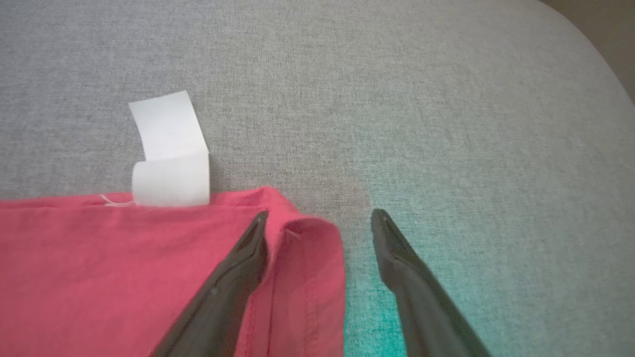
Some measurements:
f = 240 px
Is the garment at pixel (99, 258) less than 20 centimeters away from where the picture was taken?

Yep.

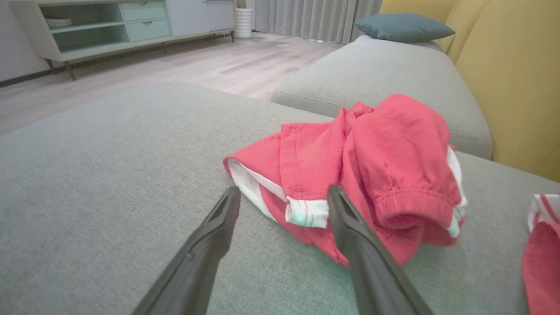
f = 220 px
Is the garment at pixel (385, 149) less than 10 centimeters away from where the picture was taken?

Nope.

